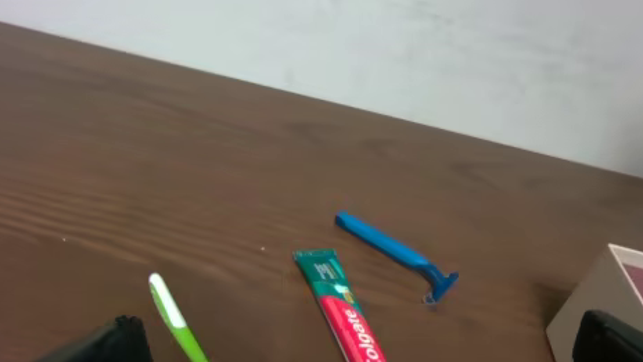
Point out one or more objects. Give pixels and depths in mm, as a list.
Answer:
- white wall (460, 10): 531 mm

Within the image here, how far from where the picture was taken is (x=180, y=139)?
1.504ft

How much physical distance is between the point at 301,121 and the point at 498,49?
0.865 feet

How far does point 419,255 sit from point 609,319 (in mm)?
280

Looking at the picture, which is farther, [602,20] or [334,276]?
[602,20]

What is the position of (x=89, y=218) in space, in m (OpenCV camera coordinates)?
(-0.171, 0.028, 0.343)

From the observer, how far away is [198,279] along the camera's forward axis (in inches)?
12.43

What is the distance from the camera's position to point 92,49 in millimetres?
591

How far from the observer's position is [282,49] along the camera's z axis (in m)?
0.582

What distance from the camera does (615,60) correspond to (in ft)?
1.775

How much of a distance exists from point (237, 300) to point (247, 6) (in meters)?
0.388

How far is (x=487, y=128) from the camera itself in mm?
611

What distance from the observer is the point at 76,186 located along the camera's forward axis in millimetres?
370

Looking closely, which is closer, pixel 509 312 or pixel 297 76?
pixel 509 312

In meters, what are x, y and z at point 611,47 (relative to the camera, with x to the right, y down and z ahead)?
(0.363, -0.166, 0.533)

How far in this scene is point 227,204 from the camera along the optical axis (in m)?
0.390

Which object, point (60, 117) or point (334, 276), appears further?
point (60, 117)

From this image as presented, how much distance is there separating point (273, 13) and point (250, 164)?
0.220m
